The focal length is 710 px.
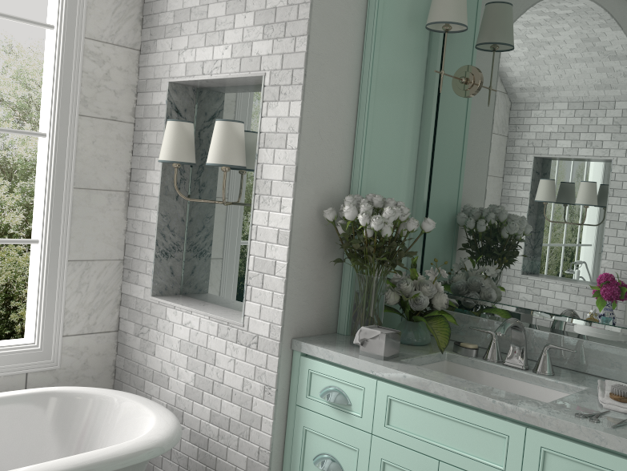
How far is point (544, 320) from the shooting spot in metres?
3.03

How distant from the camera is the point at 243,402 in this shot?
3114 millimetres

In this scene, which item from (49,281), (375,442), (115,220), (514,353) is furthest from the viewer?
(115,220)

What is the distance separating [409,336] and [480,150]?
2.94ft

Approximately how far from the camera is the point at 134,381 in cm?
368

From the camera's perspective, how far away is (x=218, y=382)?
3.24 meters

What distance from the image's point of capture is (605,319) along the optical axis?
2873mm

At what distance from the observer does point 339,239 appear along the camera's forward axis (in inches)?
121

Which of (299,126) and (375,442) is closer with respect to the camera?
(375,442)

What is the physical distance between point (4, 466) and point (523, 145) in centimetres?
265

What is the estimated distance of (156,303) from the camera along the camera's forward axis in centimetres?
356

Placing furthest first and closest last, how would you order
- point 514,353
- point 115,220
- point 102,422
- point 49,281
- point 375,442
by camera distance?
point 115,220 > point 49,281 > point 102,422 > point 514,353 > point 375,442

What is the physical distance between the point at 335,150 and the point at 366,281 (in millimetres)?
590

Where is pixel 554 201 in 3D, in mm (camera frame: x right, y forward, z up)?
(1008, 3017, 143)

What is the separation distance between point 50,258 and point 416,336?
181 cm

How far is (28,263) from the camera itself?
28.4 feet

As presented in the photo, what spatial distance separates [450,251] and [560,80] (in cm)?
89

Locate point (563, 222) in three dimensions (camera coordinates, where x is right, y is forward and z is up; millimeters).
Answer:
(1034, 2990, 56)

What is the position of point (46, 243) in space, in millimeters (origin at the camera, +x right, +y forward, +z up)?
(-1309, 3422, -37)

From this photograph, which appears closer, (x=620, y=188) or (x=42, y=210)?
(x=620, y=188)

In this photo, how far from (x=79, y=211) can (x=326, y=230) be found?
4.31 feet

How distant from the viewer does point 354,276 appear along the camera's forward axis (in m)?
3.19

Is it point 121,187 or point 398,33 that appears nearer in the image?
point 398,33
